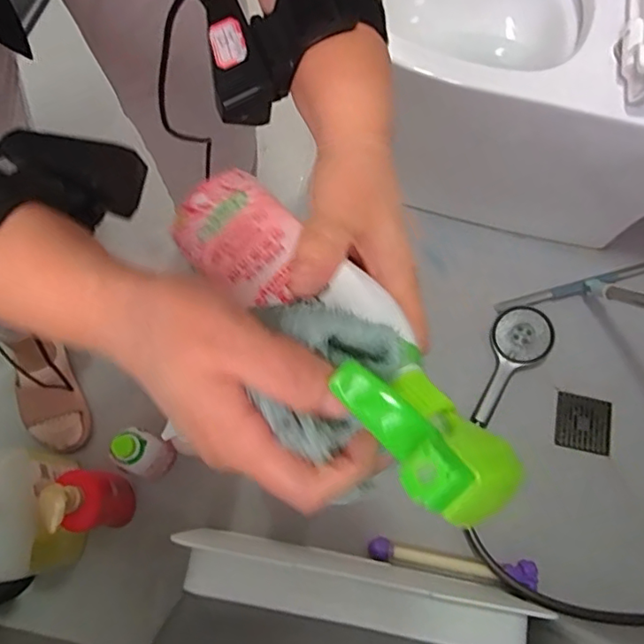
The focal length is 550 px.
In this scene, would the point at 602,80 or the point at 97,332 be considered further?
the point at 602,80

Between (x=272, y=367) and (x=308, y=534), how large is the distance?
789 millimetres

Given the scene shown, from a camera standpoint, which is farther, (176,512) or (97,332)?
(176,512)

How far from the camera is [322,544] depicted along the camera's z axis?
0.91 m

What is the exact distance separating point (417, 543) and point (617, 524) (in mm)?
360

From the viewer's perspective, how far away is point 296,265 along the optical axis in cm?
23.7

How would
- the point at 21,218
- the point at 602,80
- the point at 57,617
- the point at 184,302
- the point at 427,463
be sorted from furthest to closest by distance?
the point at 57,617
the point at 602,80
the point at 21,218
the point at 184,302
the point at 427,463

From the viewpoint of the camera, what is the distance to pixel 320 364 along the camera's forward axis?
0.20 meters

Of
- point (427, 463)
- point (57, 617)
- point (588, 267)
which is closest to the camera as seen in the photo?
point (427, 463)

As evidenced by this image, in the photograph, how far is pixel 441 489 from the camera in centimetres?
16.1

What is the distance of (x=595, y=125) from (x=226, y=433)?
74.1 centimetres

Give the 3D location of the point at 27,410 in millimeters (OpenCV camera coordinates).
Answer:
(-499, 151, 940)

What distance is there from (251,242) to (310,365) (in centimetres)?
9.9

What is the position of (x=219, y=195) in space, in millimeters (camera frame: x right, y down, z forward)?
(-56, -69, 305)

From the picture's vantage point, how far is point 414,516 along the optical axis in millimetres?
964

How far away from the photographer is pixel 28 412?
0.94m

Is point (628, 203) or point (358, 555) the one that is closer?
point (358, 555)

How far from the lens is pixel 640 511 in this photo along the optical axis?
0.96 m

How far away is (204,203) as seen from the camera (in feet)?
1.01

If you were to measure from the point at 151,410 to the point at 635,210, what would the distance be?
1060mm

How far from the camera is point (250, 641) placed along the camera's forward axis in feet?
2.21

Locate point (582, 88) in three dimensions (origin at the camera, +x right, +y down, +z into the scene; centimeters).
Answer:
(35.3, -31.6, 75.1)

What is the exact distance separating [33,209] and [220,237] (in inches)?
3.46
